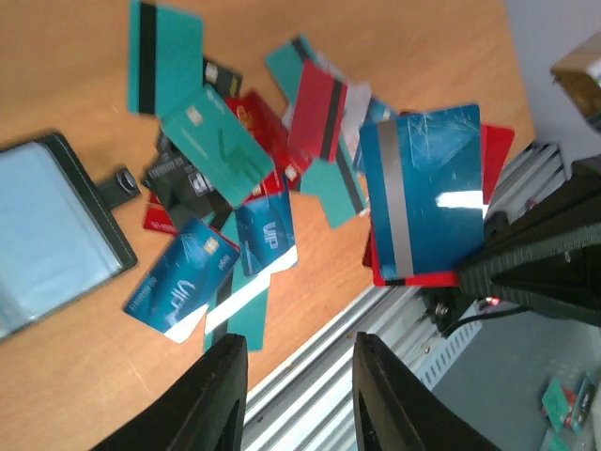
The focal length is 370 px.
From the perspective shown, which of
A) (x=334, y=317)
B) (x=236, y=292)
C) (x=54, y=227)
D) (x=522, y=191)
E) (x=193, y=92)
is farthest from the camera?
(x=522, y=191)

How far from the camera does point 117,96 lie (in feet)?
0.848

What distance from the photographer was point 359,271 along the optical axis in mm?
384

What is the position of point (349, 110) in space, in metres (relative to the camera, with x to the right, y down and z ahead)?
(0.053, -0.114, 0.373)

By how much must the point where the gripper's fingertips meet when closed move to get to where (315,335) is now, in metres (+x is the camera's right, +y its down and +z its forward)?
(0.017, 0.076, 0.262)

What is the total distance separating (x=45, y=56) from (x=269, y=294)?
9.38 inches

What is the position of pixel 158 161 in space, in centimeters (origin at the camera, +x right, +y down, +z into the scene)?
(-10.4, -4.6, 27.4)

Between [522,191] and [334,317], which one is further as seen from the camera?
[522,191]

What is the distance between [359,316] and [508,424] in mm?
349

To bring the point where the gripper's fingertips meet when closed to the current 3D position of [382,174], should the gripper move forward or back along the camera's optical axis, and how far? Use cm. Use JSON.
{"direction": "forward", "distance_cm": 8.3}

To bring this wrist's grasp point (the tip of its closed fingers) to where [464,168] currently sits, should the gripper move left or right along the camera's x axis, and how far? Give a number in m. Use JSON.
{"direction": "right", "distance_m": 0.078}

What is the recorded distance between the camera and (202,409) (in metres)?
0.062

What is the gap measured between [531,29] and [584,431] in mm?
700

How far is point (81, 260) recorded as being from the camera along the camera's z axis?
239mm

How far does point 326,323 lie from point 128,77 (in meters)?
0.272

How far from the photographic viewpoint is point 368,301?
15.50 inches

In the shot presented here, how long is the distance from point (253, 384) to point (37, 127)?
254 mm

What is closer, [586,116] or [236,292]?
[586,116]

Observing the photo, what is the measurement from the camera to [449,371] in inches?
18.15

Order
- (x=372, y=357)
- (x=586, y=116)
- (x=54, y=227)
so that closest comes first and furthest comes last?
1. (x=372, y=357)
2. (x=586, y=116)
3. (x=54, y=227)

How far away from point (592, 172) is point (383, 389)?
7.23 inches

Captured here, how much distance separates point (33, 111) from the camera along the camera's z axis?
23.2 cm

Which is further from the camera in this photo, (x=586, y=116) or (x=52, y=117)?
(x=52, y=117)

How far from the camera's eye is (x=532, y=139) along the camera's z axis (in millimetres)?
581

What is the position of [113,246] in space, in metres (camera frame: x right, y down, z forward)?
(-0.127, 0.016, 0.252)

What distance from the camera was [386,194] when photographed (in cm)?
18.2

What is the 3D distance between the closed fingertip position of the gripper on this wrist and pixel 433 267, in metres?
0.122
